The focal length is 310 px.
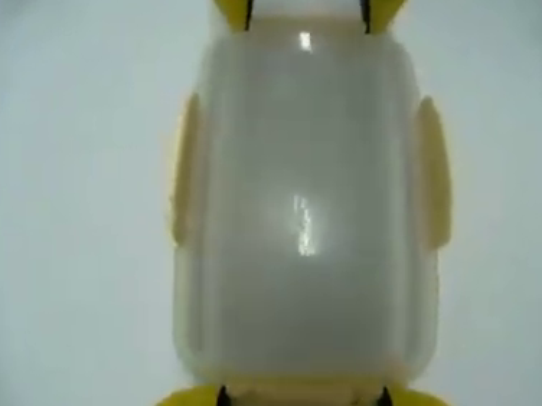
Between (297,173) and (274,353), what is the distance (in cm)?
7.8

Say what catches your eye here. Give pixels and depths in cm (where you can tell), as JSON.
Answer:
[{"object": "white table", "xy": [35, 265]}, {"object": "clear plastic food container", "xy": [306, 208]}, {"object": "yellow strip", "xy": [306, 393], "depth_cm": 10.6}]

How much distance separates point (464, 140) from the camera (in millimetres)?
132

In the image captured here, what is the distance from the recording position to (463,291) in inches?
4.48

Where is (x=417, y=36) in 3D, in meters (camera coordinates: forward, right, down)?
(0.153, 0.085, -0.107)

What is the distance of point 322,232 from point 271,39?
0.375 feet

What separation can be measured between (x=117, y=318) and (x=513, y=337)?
0.651 ft

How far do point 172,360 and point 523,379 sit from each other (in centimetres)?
18.0

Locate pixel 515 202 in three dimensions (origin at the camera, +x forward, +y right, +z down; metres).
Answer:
(0.121, 0.126, -0.006)

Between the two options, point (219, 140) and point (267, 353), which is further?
point (219, 140)

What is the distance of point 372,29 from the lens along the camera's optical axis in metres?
0.143

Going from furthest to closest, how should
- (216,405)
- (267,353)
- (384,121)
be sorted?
(384,121)
(267,353)
(216,405)

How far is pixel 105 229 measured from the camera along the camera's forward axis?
0.140 m

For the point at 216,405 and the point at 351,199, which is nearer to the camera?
the point at 216,405

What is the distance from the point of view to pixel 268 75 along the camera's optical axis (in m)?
0.151

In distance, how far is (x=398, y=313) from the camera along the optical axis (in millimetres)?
114

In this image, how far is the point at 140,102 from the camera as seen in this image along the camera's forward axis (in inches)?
6.18

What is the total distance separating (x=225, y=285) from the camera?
0.126 metres
